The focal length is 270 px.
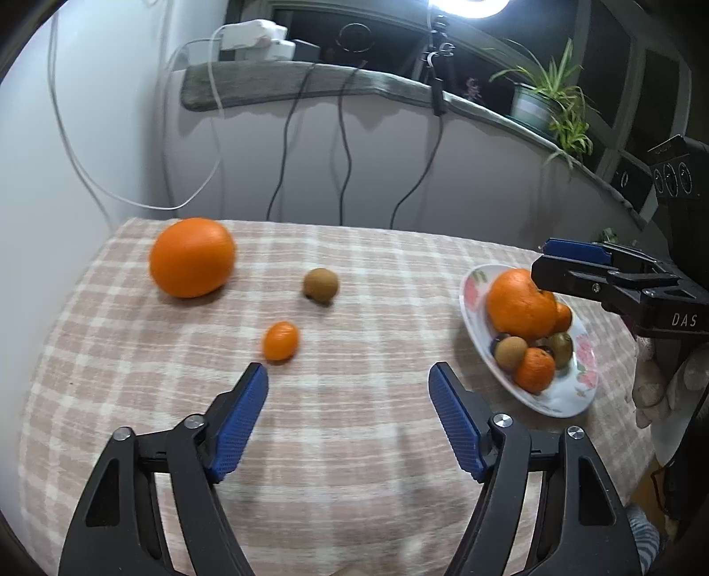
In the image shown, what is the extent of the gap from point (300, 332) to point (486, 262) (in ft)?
0.866

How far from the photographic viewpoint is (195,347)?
0.574ft

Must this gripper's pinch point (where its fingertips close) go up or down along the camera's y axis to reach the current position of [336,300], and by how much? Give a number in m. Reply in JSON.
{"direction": "up", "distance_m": 0.030}

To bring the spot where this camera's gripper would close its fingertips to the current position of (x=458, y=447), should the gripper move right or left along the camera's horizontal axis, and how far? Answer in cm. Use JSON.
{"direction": "right", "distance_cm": 3.9}

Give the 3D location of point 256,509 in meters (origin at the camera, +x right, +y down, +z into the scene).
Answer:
(-0.051, 0.118, 0.109)

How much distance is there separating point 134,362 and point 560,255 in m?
0.340

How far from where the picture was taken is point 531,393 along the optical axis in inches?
6.87

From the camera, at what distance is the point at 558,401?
16.8 cm

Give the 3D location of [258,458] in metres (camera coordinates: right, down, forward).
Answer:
(-0.053, 0.095, 0.132)

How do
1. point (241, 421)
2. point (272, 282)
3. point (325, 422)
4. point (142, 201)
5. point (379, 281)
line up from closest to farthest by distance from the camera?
point (241, 421) < point (325, 422) < point (272, 282) < point (379, 281) < point (142, 201)

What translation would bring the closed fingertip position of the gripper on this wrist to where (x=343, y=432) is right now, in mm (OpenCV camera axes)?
(-3, 51, 25)

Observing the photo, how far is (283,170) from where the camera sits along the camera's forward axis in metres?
0.429

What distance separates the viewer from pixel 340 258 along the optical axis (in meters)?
0.276

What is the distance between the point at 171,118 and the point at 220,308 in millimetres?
373

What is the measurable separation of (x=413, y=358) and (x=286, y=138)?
1.273 feet

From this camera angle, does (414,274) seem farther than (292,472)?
Yes

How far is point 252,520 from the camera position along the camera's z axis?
0.103 meters

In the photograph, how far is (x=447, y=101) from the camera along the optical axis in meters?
0.346

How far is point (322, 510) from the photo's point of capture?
4.57 inches

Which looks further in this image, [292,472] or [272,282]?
[272,282]

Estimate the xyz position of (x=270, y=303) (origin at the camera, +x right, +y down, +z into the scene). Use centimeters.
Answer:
(-6.5, 0.7, 22.0)

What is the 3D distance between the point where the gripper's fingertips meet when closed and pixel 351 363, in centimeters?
6.5

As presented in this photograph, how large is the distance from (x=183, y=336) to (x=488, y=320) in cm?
26.6

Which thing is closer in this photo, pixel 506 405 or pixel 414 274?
pixel 506 405

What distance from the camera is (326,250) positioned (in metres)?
0.281

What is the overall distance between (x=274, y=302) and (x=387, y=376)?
0.108 meters

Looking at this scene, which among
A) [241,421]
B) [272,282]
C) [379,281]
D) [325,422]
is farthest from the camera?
[379,281]
